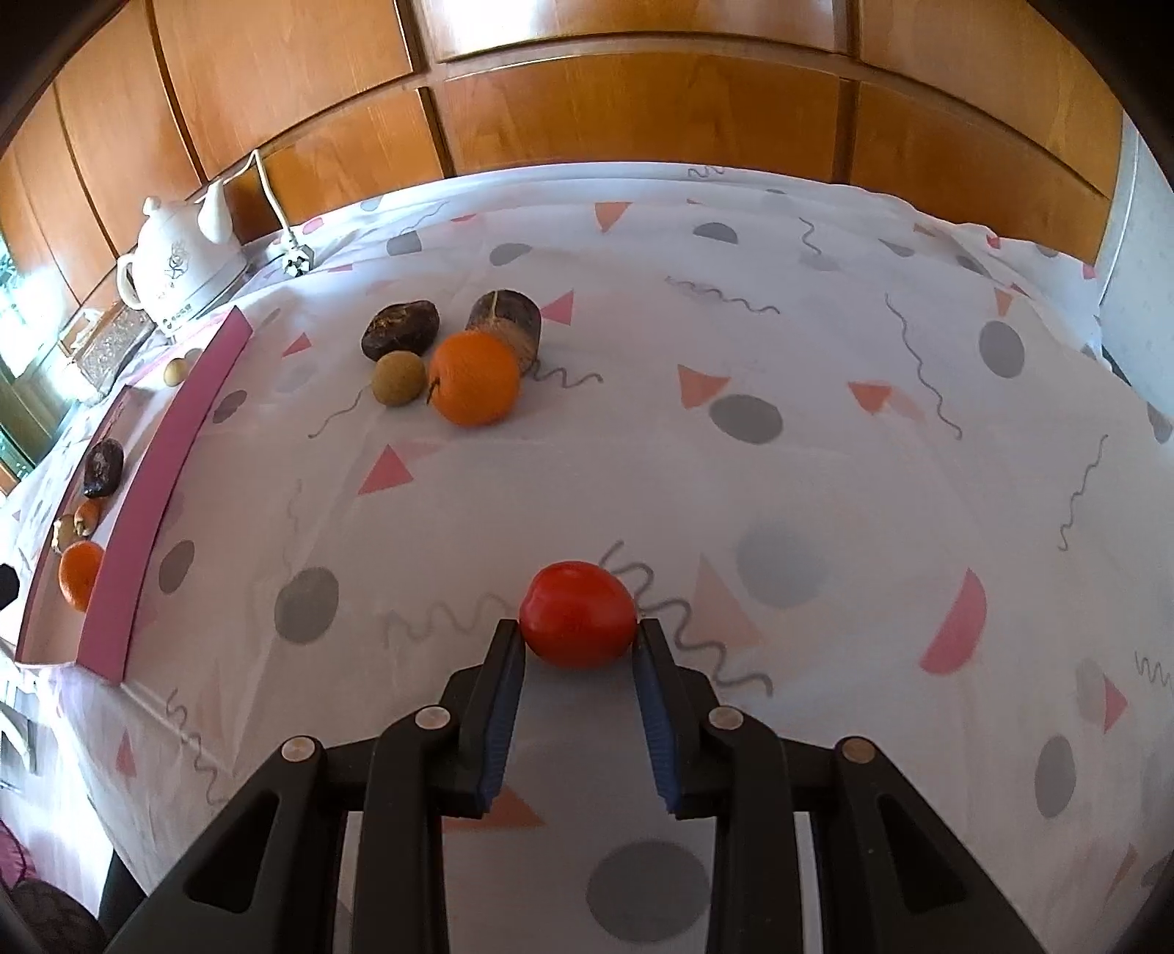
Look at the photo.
If someone looks at this photo as it is, which side, right or left, should they search for the tan round fruit located at x=401, y=376?
left
If the robot shifts sideways to the camera's left, does it go toward or away from the tan round fruit located at x=401, y=376?
toward
